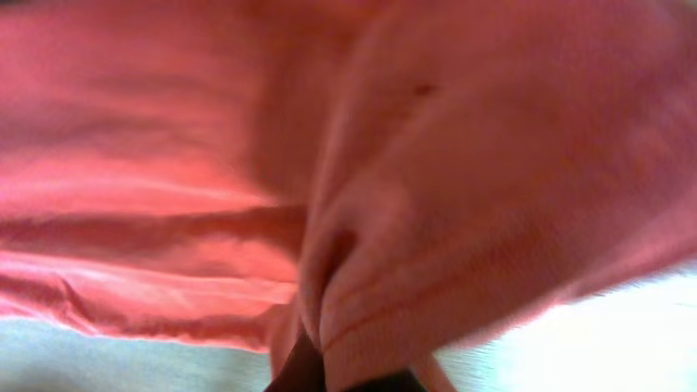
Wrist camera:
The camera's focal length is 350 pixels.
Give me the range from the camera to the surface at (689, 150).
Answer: Depth: 12.0 centimeters.
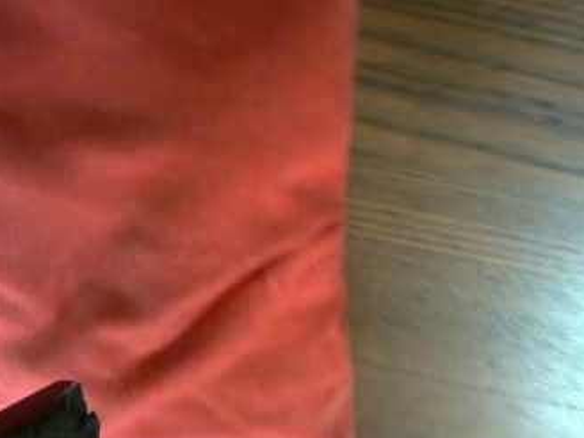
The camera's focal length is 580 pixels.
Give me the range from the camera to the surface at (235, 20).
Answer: Depth: 11.6 centimeters.
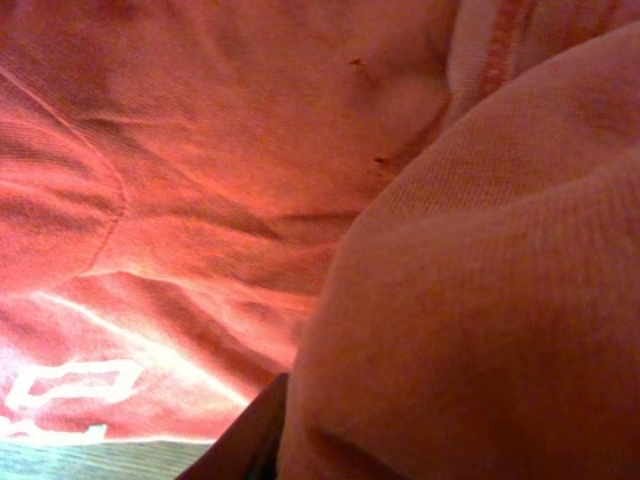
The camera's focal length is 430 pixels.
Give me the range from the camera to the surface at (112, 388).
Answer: Depth: 20.3 centimeters.
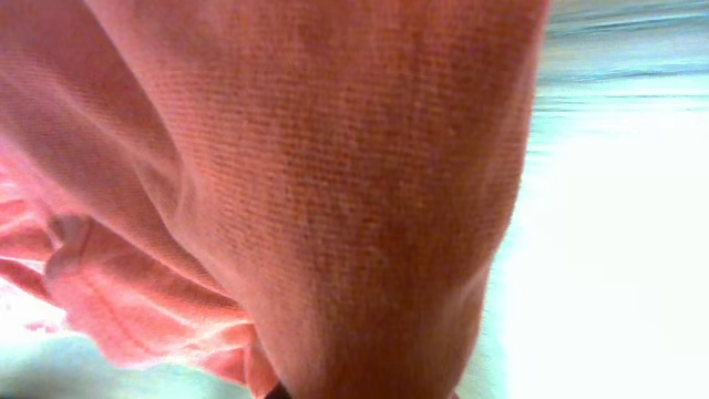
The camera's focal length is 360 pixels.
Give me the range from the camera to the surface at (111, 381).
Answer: Depth: 27.9 centimeters.
